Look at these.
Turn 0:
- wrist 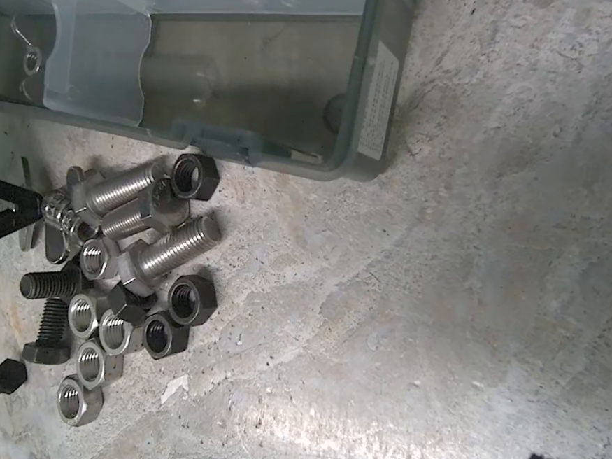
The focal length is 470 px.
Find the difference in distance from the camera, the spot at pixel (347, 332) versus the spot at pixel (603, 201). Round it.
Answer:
~4 cm
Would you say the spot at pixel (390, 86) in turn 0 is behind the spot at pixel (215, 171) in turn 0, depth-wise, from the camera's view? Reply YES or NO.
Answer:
NO
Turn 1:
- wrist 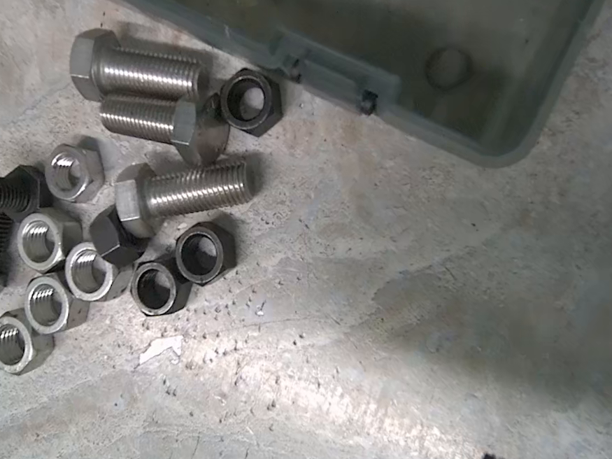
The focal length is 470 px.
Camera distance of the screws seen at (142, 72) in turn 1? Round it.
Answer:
~17 cm
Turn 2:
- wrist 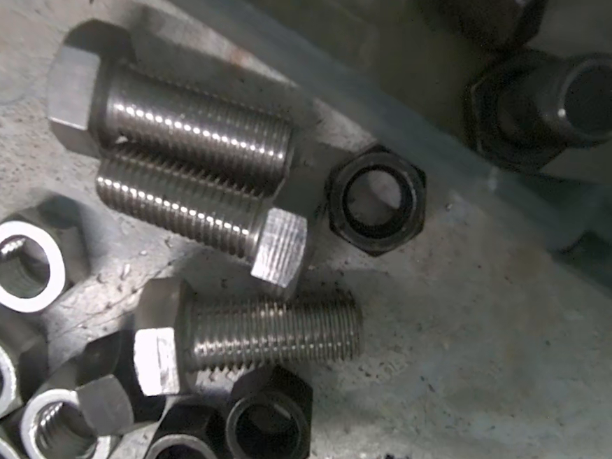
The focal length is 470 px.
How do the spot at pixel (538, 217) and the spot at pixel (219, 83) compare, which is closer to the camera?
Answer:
the spot at pixel (538, 217)
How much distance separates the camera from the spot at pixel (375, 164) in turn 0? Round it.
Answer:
~18 cm
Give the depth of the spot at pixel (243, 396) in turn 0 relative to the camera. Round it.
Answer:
~22 cm
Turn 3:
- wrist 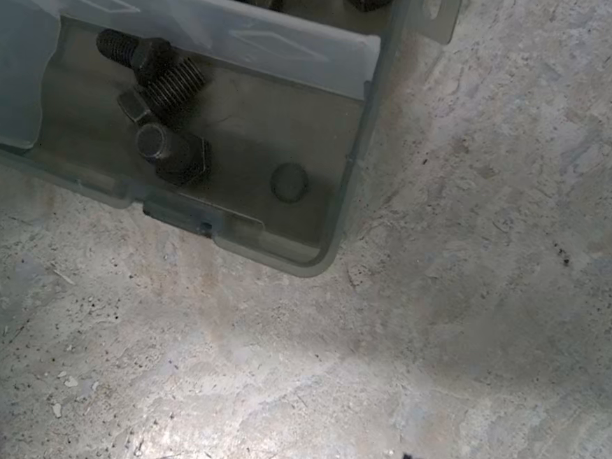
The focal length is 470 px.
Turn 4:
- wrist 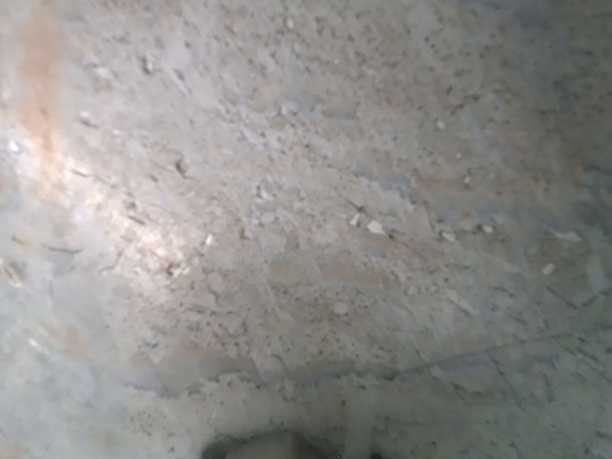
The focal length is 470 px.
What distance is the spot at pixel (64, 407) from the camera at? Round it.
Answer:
~9 cm
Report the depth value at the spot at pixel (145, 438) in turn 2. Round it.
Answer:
~13 cm
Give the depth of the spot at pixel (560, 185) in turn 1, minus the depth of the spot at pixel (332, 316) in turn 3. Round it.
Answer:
-3 cm
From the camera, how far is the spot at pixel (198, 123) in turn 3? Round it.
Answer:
~20 cm
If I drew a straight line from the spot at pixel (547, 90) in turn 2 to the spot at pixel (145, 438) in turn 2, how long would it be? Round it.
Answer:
~12 cm
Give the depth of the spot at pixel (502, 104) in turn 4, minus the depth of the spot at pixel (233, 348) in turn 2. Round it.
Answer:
-2 cm
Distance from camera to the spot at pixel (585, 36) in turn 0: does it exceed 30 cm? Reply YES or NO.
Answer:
NO
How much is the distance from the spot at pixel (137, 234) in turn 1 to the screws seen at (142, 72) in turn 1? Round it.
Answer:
~6 cm
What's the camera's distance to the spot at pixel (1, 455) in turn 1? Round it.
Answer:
~22 cm
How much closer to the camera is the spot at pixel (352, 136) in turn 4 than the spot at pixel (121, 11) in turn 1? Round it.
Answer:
11 cm
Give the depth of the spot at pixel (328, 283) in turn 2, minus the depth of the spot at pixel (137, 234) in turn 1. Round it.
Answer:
-6 cm
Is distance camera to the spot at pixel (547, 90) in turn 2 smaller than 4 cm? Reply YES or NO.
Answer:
NO
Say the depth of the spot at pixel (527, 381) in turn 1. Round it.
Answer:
~17 cm
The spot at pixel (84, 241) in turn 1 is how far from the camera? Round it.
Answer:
~19 cm
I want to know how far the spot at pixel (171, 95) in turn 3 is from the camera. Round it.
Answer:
~19 cm
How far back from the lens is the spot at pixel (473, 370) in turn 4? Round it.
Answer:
~9 cm
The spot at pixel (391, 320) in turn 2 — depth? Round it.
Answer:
~12 cm
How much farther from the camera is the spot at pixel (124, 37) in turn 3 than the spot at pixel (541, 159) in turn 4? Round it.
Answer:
11 cm
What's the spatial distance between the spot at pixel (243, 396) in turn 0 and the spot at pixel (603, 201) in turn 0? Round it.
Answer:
~16 cm
